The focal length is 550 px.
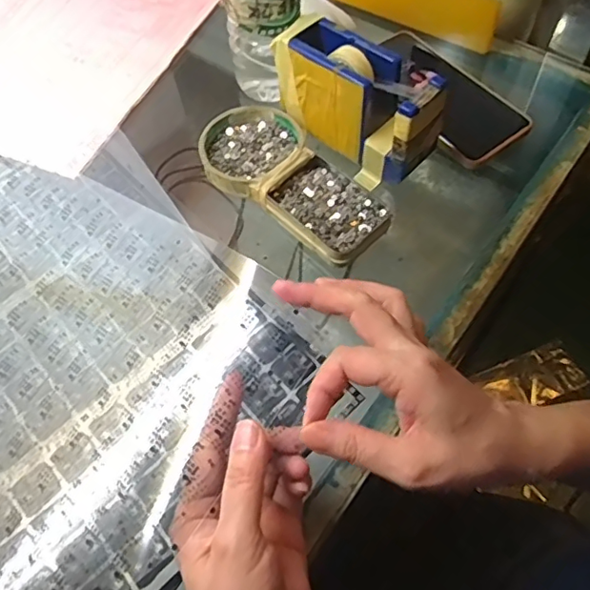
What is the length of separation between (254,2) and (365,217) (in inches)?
7.26

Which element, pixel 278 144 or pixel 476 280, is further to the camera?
pixel 278 144

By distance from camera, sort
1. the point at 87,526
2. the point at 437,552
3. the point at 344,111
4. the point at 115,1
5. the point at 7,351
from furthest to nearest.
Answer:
the point at 115,1
the point at 437,552
the point at 344,111
the point at 7,351
the point at 87,526

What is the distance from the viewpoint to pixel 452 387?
0.936ft

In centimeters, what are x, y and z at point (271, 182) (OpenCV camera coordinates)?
(-1.8, -8.8, 42.8)

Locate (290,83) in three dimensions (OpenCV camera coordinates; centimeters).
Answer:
(-0.4, -17.2, 44.3)

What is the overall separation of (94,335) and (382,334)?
19.8 centimetres

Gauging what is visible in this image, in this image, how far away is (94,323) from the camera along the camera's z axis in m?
0.380

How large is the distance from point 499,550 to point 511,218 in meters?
0.284

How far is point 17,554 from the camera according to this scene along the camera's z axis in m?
0.323

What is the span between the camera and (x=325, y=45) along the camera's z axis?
16.90 inches

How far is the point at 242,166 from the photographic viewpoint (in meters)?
0.453

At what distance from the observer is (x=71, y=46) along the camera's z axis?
56.6 cm

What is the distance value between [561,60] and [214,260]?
39.1cm

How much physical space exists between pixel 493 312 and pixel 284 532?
1.059 m

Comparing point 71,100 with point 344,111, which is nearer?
point 344,111

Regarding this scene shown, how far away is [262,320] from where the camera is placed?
0.386 m

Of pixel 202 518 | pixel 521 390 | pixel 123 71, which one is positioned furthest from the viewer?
pixel 521 390

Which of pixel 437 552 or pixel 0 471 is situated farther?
pixel 437 552

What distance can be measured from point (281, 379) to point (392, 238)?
303 mm

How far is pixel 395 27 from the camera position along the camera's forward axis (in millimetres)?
565

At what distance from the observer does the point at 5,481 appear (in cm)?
34.4

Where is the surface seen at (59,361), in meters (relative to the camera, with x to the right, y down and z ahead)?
(-0.157, 0.044, 0.376)
